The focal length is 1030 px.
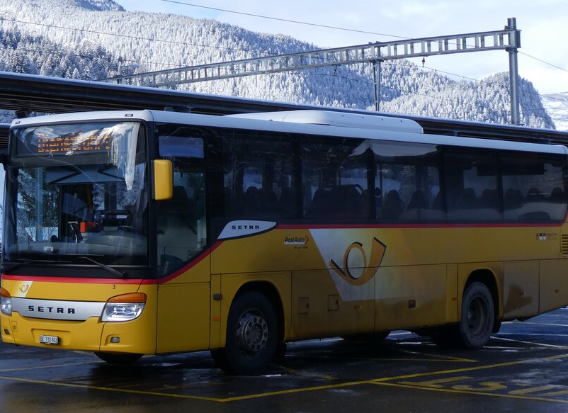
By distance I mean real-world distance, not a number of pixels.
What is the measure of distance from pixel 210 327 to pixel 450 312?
15.8ft

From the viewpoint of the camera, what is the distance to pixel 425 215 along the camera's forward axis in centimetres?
1513

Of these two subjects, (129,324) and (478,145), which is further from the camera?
(478,145)

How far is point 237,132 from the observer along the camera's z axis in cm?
1265

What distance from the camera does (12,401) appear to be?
10834 mm

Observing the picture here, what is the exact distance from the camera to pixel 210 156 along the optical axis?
12240 millimetres

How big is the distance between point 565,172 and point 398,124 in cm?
401

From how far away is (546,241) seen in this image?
17.2m

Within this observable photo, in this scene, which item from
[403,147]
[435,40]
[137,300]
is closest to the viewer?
[137,300]

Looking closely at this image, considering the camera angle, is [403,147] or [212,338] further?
[403,147]

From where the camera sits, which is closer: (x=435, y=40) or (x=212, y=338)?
(x=212, y=338)

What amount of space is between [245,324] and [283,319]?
2.13ft

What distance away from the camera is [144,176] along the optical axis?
37.7 feet

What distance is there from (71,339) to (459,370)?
4.98 metres

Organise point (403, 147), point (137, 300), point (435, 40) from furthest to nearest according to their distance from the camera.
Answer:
1. point (435, 40)
2. point (403, 147)
3. point (137, 300)

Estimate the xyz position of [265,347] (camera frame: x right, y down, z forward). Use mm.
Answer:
(-231, 1730, 12745)

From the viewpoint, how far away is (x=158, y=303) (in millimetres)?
11437

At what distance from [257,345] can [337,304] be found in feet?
4.99

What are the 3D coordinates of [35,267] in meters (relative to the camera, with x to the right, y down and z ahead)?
(-2.87, 0.70, 11.97)

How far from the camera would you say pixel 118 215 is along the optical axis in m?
11.5

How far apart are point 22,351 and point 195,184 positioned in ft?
18.0

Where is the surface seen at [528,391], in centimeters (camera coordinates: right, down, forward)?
(269, 203, 1144)

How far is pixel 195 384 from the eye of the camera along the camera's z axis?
12044 millimetres
